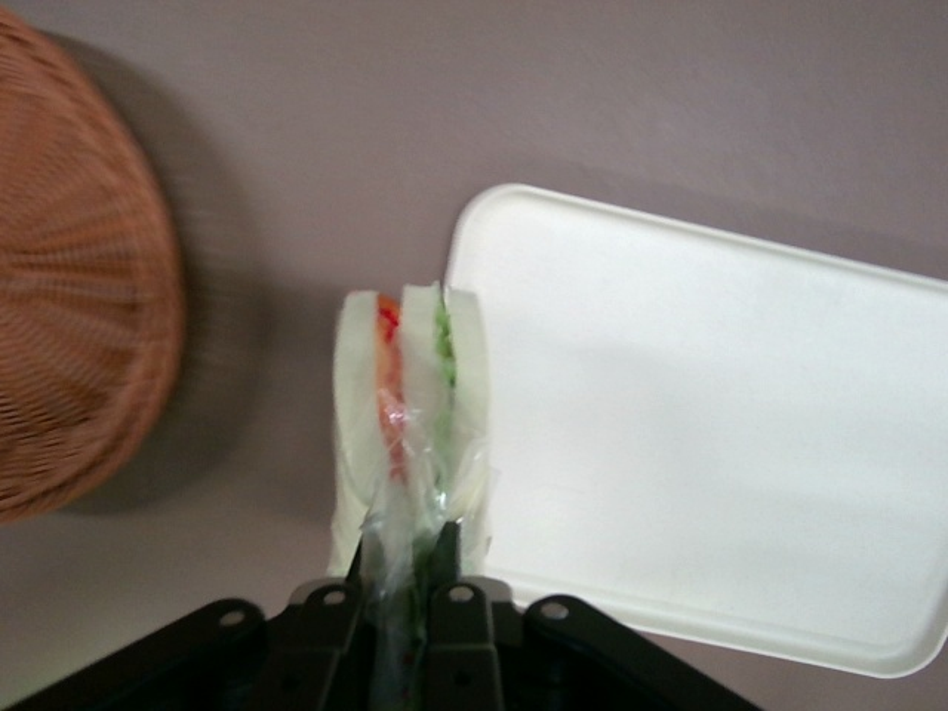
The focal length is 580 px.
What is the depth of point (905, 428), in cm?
36.5
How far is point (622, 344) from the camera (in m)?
0.355
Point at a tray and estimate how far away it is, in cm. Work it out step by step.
Pixel: (719, 403)
Endpoints: (661, 633), (740, 235)
Size in pixels = √((740 - 661)² + (633 - 235)²) = 406 px
Real size ≈ 27.0 cm
Distance from the camera = focal length · real size / size in pixels = 580 · 27.0 / 406 = 38.6 cm
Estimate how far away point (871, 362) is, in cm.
35.5
